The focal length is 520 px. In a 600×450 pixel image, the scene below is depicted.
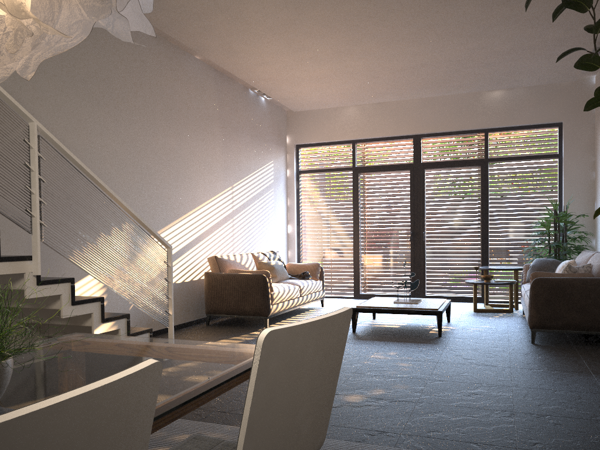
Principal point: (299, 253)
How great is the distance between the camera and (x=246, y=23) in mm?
5551

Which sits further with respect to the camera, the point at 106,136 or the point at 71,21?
the point at 106,136

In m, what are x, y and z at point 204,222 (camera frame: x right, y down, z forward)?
(-1.31, -0.43, 7.08)

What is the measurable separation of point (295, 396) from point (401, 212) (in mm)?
8329

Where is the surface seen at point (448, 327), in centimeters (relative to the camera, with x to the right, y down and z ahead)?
(182, 91, 635)

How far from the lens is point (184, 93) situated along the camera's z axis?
664cm

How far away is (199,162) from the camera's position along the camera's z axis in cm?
697

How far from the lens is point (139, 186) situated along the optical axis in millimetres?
5816

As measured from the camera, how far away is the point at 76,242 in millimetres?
3698

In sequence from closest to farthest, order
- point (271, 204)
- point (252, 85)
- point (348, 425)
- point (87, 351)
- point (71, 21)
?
point (71, 21) → point (87, 351) → point (348, 425) → point (252, 85) → point (271, 204)

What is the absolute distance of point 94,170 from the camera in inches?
204

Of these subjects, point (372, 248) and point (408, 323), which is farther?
point (372, 248)

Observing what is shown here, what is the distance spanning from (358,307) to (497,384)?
2.38 m

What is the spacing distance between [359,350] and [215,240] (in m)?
3.06

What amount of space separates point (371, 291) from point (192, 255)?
3.90m

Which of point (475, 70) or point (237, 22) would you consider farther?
point (475, 70)

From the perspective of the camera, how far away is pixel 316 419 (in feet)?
4.46

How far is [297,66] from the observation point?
6.94m

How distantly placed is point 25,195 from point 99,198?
659 millimetres

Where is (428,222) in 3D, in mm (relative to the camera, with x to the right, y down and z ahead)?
(2248, -537, 9109)

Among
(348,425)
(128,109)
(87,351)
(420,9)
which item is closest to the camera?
(87,351)

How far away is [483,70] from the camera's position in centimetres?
719

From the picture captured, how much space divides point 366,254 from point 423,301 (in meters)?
3.09
